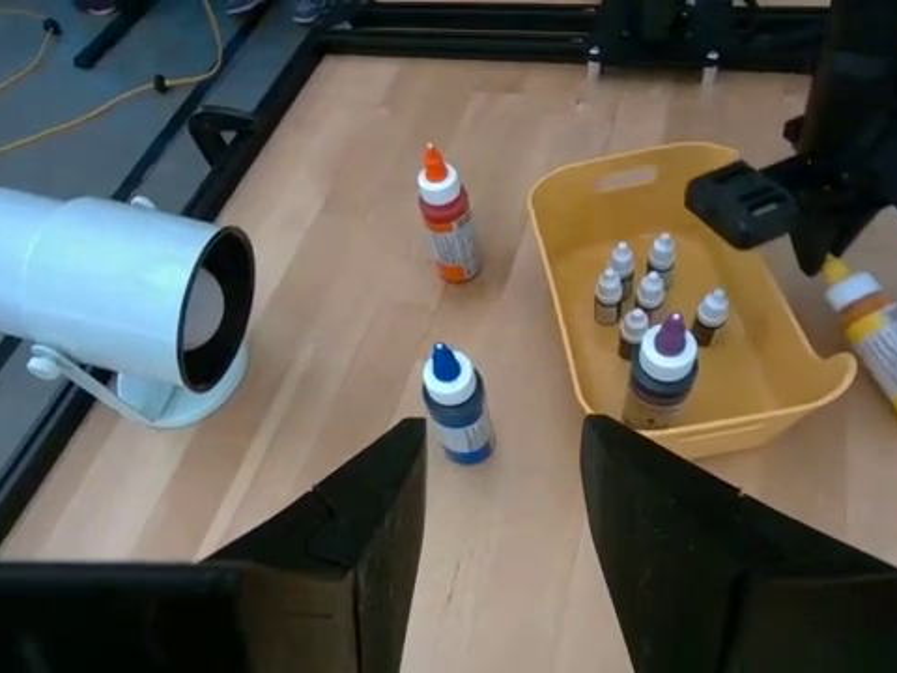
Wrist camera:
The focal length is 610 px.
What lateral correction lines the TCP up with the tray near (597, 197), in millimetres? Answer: 90 right
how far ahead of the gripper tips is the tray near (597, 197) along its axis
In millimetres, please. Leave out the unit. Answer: 334
